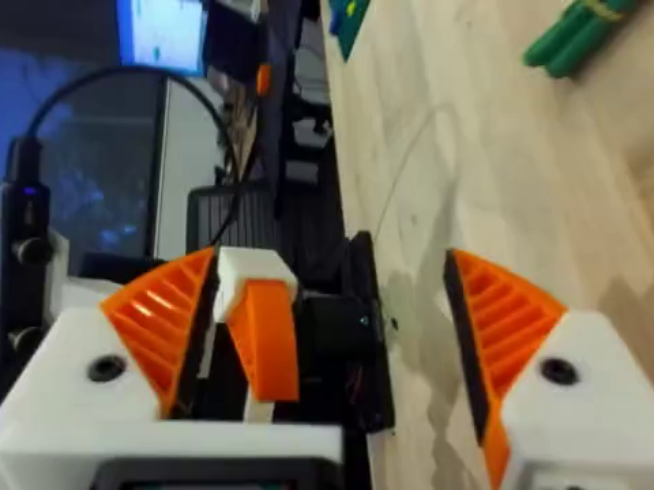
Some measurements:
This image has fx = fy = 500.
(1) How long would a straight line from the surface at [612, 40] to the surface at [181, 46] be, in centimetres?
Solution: 224.8 centimetres.
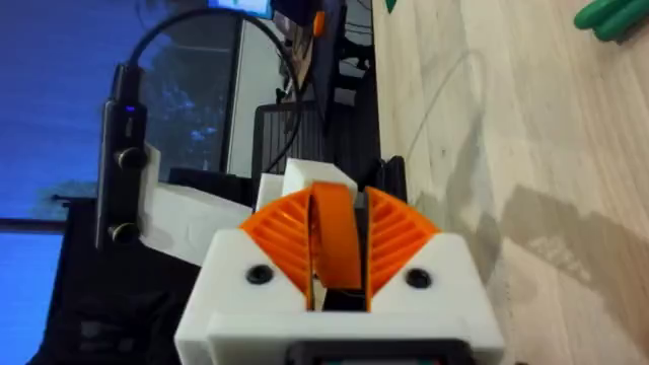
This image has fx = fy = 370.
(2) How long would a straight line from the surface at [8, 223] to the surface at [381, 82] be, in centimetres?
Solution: 228.5 centimetres.
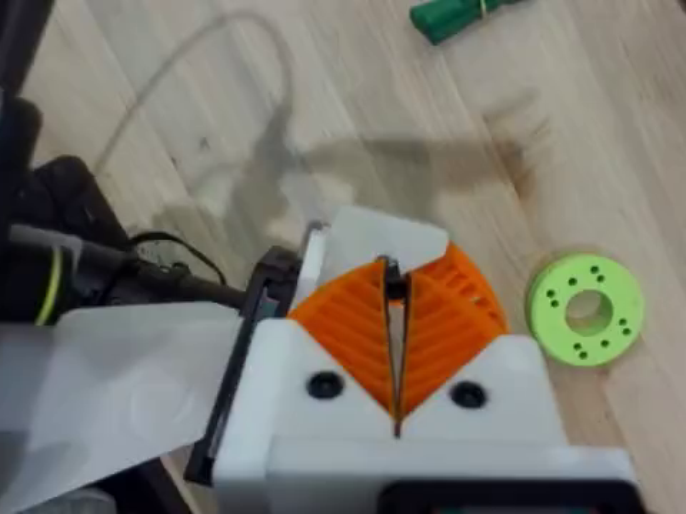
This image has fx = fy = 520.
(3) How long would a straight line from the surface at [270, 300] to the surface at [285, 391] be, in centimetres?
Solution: 10.3 centimetres.
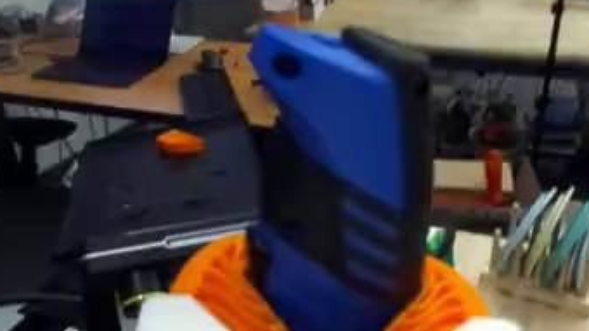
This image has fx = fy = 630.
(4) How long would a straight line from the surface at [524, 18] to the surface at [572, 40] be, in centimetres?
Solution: 36.6 centimetres.
